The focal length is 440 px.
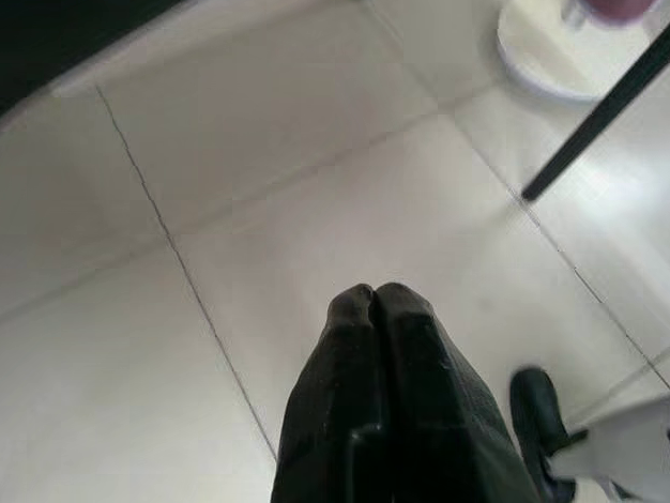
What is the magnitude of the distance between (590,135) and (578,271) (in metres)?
0.252

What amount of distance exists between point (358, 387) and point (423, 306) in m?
0.023

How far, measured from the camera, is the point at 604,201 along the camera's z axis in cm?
77.1

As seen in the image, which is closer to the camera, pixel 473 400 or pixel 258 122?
pixel 473 400

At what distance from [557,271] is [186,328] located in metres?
0.608

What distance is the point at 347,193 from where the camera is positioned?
80.4 centimetres

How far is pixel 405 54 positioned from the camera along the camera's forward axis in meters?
0.880

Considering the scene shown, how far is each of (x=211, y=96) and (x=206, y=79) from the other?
4.1cm

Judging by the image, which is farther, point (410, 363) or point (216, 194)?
point (216, 194)

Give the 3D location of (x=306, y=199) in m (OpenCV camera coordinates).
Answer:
(-0.052, -0.095, 0.803)

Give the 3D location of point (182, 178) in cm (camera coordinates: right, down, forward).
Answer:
(-28.1, -13.5, 80.5)

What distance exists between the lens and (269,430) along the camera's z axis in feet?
2.039

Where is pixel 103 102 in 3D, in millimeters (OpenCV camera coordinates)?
(-451, -291, 847)

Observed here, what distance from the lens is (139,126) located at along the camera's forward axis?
83.4cm

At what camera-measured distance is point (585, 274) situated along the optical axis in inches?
28.36

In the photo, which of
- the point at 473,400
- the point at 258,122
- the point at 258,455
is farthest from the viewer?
the point at 258,122

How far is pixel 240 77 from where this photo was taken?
864 millimetres

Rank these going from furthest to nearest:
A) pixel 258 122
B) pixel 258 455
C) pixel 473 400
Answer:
pixel 258 122 → pixel 258 455 → pixel 473 400

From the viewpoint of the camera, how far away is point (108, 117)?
32.88 inches

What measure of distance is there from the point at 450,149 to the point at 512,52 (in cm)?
25.1

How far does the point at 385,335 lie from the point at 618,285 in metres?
0.794

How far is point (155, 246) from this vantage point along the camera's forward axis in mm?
754
